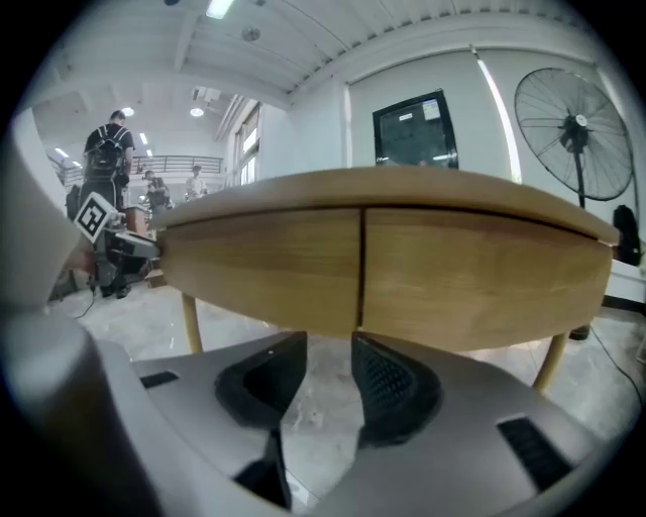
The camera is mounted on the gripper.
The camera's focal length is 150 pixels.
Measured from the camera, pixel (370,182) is 7.1cm away.
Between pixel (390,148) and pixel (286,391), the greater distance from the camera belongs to pixel (390,148).
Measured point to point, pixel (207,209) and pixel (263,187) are 6.6cm apart.
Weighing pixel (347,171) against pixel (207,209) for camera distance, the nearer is pixel (347,171).
